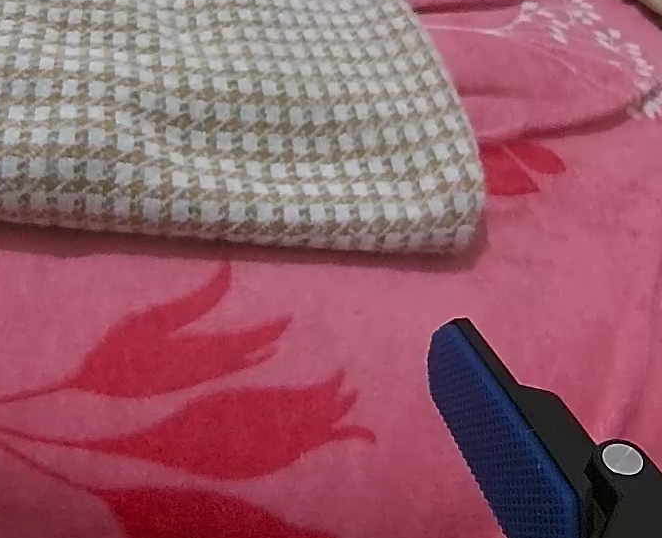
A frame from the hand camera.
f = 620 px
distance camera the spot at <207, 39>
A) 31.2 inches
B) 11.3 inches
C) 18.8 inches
B
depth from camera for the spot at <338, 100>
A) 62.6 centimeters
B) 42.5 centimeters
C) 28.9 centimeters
C
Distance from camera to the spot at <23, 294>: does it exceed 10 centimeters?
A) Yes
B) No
A
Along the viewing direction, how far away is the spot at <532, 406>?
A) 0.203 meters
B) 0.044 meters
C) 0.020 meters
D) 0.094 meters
D
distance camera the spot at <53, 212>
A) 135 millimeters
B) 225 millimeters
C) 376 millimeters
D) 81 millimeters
B
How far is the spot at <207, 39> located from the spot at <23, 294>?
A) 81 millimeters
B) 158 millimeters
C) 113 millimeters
B
